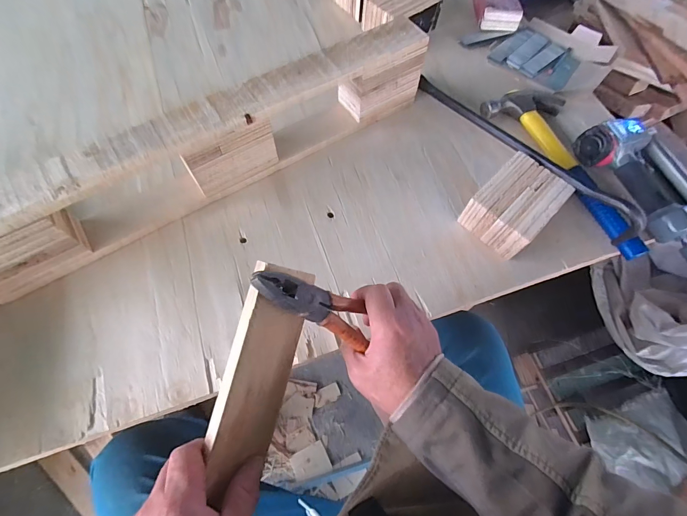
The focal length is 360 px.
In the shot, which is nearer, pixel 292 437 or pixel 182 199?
pixel 182 199

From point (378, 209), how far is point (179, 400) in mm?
355

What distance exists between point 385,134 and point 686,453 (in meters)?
1.019

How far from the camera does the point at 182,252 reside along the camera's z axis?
1.599ft

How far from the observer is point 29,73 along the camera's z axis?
63.0 centimetres

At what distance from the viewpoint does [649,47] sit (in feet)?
2.682

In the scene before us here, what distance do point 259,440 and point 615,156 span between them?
608 mm

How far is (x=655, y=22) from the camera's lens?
803 mm

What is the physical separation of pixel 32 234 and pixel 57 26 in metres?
0.544

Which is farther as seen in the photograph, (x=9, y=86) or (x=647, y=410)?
(x=647, y=410)

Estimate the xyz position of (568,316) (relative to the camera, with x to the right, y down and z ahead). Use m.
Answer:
(0.637, 0.167, 1.010)

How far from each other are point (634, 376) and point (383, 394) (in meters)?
0.969

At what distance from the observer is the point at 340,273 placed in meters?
0.484

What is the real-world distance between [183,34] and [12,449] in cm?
70.4

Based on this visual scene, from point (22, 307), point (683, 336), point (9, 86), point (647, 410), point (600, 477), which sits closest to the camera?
point (600, 477)

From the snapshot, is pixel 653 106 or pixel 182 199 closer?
pixel 182 199

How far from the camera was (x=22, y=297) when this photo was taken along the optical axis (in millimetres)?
455

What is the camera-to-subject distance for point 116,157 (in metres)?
0.407

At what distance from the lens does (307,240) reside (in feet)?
1.641

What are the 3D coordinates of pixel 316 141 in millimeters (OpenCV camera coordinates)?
(-43, -186, 570)

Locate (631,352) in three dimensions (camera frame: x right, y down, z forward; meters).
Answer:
(0.702, 0.229, 0.870)

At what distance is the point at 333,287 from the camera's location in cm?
47.4

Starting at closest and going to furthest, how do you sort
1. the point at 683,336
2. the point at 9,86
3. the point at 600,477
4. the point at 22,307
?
the point at 600,477
the point at 22,307
the point at 9,86
the point at 683,336
